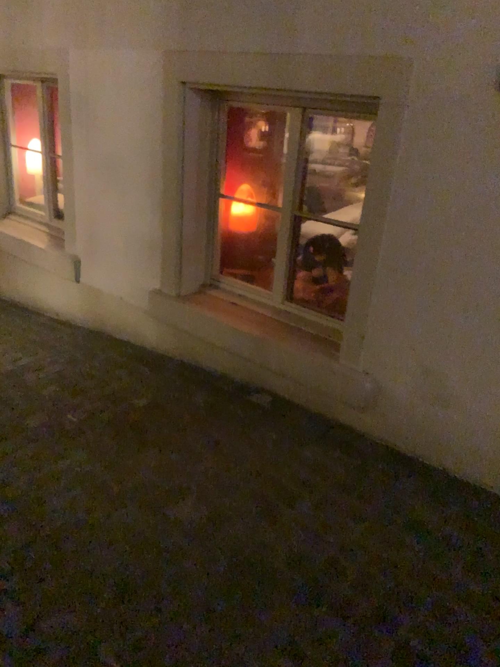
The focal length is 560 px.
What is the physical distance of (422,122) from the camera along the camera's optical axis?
1.88 metres

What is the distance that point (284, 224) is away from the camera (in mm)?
2672

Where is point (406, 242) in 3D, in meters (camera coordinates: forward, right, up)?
(2.04, 0.58, 0.31)

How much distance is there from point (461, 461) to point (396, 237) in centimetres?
87

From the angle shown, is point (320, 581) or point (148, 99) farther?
point (148, 99)

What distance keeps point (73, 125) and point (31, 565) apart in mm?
2405

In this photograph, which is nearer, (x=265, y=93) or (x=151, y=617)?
(x=151, y=617)

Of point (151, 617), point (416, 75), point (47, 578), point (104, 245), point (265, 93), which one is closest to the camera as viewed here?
point (151, 617)

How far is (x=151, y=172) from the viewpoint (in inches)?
112

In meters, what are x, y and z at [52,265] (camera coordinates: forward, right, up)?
(3.72, -1.32, 0.40)

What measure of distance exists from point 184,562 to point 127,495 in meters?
0.39

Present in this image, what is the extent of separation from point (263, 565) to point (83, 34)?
2710mm

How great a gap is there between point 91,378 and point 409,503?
1662 mm

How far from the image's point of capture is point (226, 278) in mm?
3070

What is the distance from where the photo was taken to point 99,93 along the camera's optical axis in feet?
9.68

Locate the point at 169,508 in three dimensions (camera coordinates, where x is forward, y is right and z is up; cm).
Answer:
(191, -27, -63)

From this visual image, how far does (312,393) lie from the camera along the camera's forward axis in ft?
8.09

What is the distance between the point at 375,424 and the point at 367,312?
0.48 meters

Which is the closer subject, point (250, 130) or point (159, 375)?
point (250, 130)

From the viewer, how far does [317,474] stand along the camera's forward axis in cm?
210

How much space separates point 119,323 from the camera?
3.33 m

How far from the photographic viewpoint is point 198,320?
2.82 meters

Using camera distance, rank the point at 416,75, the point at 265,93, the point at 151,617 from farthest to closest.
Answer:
the point at 265,93 > the point at 416,75 > the point at 151,617
